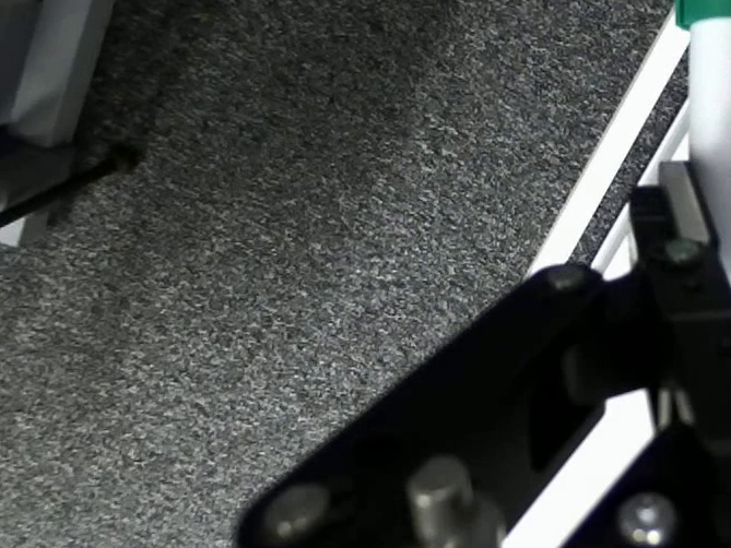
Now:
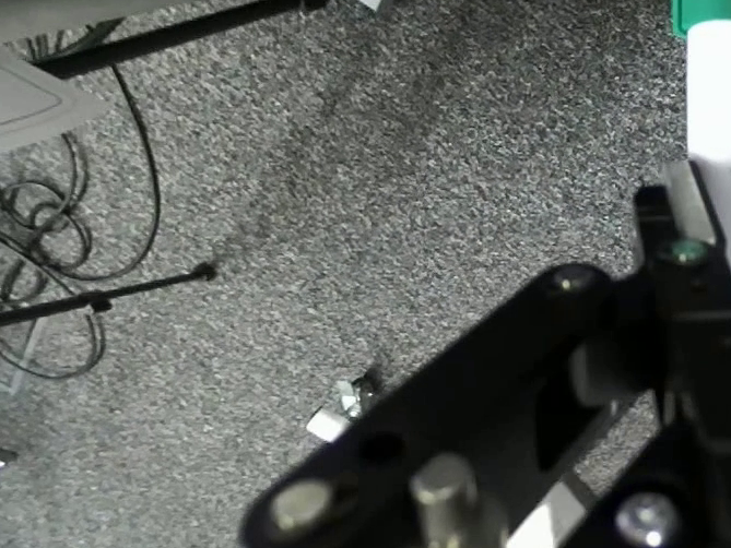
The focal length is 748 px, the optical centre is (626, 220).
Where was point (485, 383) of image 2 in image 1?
on the gripper
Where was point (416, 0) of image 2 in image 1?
[75, 221]
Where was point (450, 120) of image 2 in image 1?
[146, 340]
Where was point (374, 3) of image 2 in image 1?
[13, 240]
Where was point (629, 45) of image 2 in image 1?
[335, 229]
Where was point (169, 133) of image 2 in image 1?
out of view
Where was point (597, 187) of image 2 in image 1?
[334, 378]
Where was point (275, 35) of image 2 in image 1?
out of view
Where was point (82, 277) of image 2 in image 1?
out of view
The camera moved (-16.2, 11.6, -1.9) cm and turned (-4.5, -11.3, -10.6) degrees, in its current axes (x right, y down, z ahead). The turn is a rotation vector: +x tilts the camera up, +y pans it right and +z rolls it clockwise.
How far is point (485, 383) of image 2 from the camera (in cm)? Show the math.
Match in image 1: it moves with the camera, so can't triangulate
Depth by eye ≈ 10.3 cm
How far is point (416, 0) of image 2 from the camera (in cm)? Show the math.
Match in image 1: (75, 221)
Lens distortion: small
With the camera's turn undone = (75, 221) rotated by (4.5, 11.3, 10.6) degrees = (285, 87)
Parallax in x = 285 - 416 = -131 px
Pixels from centre = 285 - 626 = -341 px
Depth = (focal length × move right - pixels from centre × move ahead) / parallax = (748 × (-16.2) - (-341) × (-1.9)) / (-131) = (-12117.6 - 647.9) / (-131) = -12765.5 / (-131) = 97.4 cm
